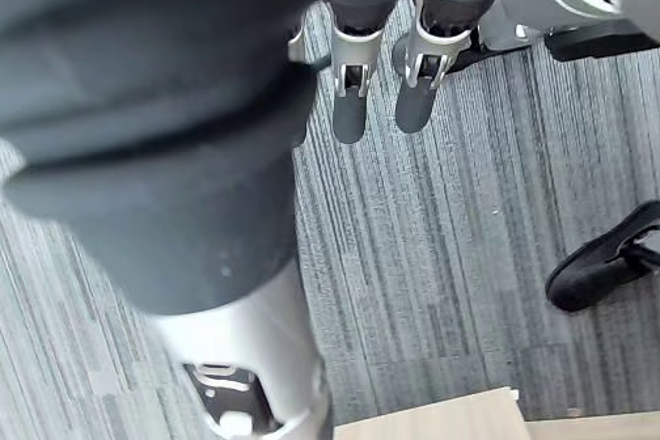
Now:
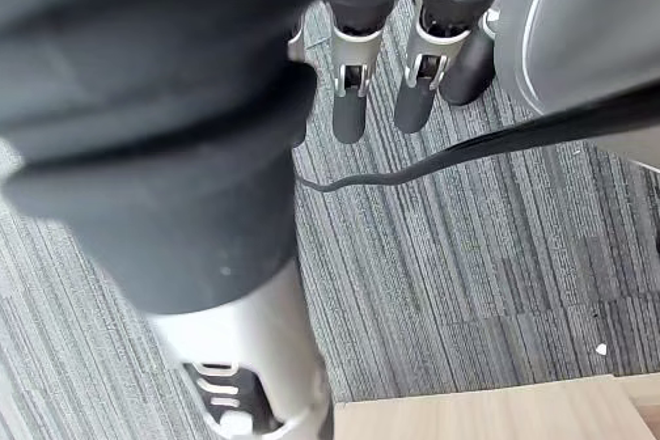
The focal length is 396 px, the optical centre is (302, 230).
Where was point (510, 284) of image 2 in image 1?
[434, 329]
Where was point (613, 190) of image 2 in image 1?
[525, 249]
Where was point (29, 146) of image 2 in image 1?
on the gripper
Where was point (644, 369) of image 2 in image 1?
[552, 416]
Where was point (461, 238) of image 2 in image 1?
[392, 282]
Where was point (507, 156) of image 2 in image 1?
[435, 210]
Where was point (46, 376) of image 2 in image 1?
out of view
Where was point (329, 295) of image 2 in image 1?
hidden
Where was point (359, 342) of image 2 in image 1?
hidden
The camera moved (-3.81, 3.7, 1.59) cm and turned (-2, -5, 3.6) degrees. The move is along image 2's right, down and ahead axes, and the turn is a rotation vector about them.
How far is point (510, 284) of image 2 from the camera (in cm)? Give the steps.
In image 1: (434, 329)
Lens distortion: small
Without the rotation = (434, 329) rotated by (2, 5, -3.6) degrees = (478, 308)
Disparity in x = 478 - 510 = -32 px
Pixels from centre = 478 - 302 = 176 px
Depth = (focal length · move right - pixels from centre · move ahead) / disparity = (396 · (-3.81) - 176 · 1.59) / (-32) = (-1508.76 - 279.84) / (-32) = -1788.6 / (-32) = 55.9 cm
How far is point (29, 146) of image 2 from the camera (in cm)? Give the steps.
In image 1: it moves with the camera, so can't triangulate
Depth by eye ≈ 4.3 cm
